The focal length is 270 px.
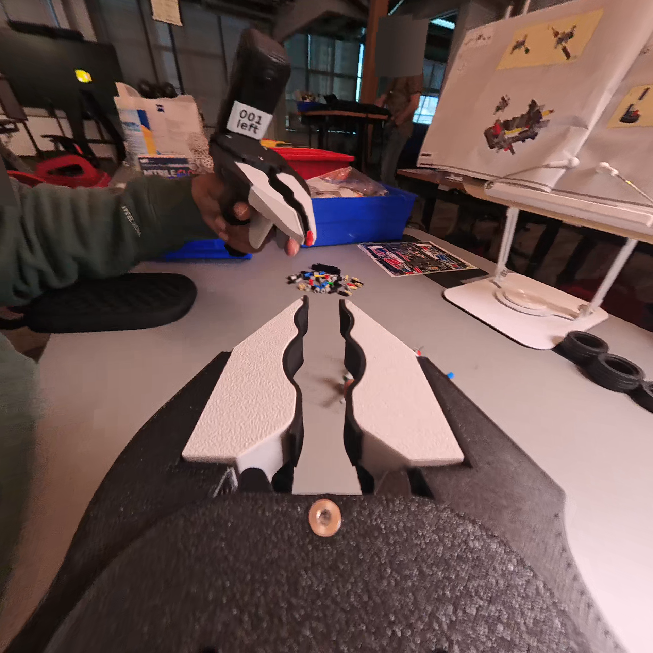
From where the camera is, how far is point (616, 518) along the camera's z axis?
0.199 m

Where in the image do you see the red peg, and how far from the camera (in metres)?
[310,237], 0.227 metres

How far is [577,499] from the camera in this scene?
208mm

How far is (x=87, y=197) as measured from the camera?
336 millimetres

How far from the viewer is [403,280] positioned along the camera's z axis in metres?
0.498

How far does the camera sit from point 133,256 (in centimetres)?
37.2

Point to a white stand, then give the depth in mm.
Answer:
[531, 318], 409 mm

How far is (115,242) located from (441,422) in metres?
0.436

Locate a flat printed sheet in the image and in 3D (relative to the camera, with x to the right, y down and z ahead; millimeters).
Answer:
(417, 257), at (195, -147, 590)

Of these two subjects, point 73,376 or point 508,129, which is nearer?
point 73,376

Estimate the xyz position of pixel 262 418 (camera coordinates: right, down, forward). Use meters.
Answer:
(-0.017, 0.024, 0.072)

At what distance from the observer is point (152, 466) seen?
61 mm

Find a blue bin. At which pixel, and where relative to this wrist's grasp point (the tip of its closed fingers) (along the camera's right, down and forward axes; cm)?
(360, 212), offset (7.3, -23.1, 43.6)

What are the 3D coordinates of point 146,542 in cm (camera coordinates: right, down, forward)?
(-3.1, 3.7, 4.7)

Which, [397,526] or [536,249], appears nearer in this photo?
[397,526]

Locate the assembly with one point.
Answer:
(344, 385)

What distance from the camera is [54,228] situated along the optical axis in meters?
0.322

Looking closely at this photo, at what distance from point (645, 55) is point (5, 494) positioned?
690 mm

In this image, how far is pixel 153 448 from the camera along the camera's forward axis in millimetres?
65

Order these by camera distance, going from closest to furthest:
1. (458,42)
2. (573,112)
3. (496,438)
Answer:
1. (496,438)
2. (573,112)
3. (458,42)

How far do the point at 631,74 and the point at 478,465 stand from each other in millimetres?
482

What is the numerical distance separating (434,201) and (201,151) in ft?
6.950
